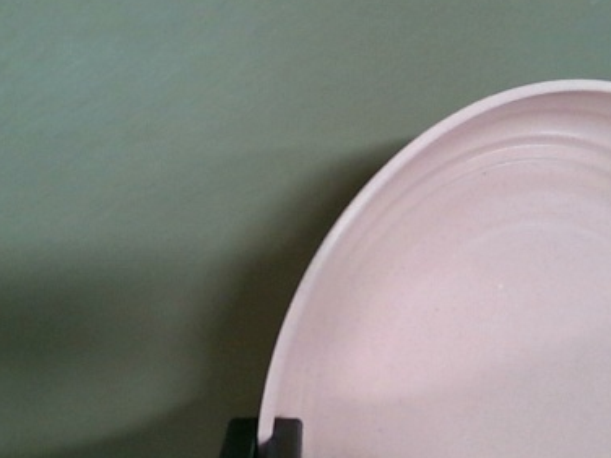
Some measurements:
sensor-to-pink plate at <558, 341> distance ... 0.20 metres.
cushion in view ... No.
